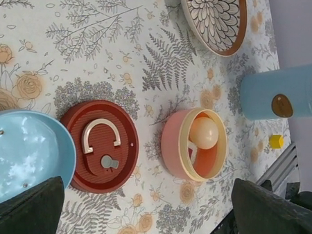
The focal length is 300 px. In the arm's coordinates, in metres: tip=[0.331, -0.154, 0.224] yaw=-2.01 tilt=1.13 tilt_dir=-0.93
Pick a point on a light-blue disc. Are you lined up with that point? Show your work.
Light-blue disc: pixel (13, 156)
Going straight down, the gripper lands at: (2, 175)
Error right in the image ≈ 0.008 m
Error up in the image ≈ 0.018 m
Image right, in the arm's axes = (cos(yaw), sin(yaw)) = (cos(-2.01), sin(-2.01)) = (-0.425, -0.905)
Image up, in the arm's axes = (-sin(yaw), cos(yaw)) = (0.905, -0.425)
Move = error right × image right + error up × image up = 0.008 × (-0.425, -0.905) + 0.018 × (0.905, -0.425) = (0.013, -0.015) m
Target = tip + move = (0.331, -0.154) + (0.013, -0.015) = (0.344, -0.169) m
Distance to move = √(0.013² + (-0.015)²) = 0.01985 m
Lined up (within 0.02 m)? 0.01985 < 0.02, so yes
